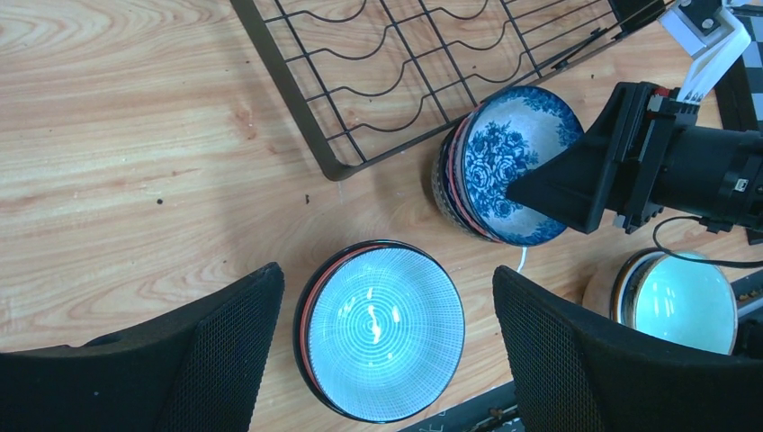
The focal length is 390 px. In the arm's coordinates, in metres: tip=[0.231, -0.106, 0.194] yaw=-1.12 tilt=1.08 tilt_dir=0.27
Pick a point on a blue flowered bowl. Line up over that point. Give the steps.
Blue flowered bowl: at (525, 128)
Going straight down, the gripper lands at: (336, 275)
Offset right in the image ~ 0.157 m
Offset up in the image ~ 0.127 m
Image right, in the arm's axes = (cos(yaw), sin(yaw)) = (cos(-1.12), sin(-1.12)) = (0.436, -0.900)
Image up, in the arm's axes = (-sin(yaw), cos(yaw)) = (0.900, 0.436)
Move = offset right * image right + offset up * image up = 0.157 * (0.436, -0.900) + 0.127 * (0.900, 0.436) = (0.183, -0.086) m
Goal = tip + move = (0.231, -0.106) + (0.183, -0.086) = (0.414, -0.192) m
Distance to move = sqrt(0.183**2 + (-0.086)**2) = 0.202 m
Lined up before moving (within 0.02 m)? 0.202 >= 0.02, so no
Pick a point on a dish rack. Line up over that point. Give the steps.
Dish rack: at (419, 56)
Going straight down, the gripper lands at: (336, 275)
Offset right in the image ~ 0.087 m
Offset up in the image ~ 0.216 m
Image right, in the arm's axes = (cos(yaw), sin(yaw)) = (cos(-1.12), sin(-1.12)) = (0.436, -0.900)
Image up, in the arm's axes = (-sin(yaw), cos(yaw)) = (0.900, 0.436)
Move = offset right * image right + offset up * image up = 0.087 * (0.436, -0.900) + 0.216 * (0.900, 0.436) = (0.232, 0.016) m
Goal = tip + move = (0.231, -0.106) + (0.232, 0.016) = (0.463, -0.090) m
Distance to move = sqrt(0.232**2 + 0.016**2) = 0.233 m
Lined up before moving (within 0.02 m)? 0.233 >= 0.02, so no
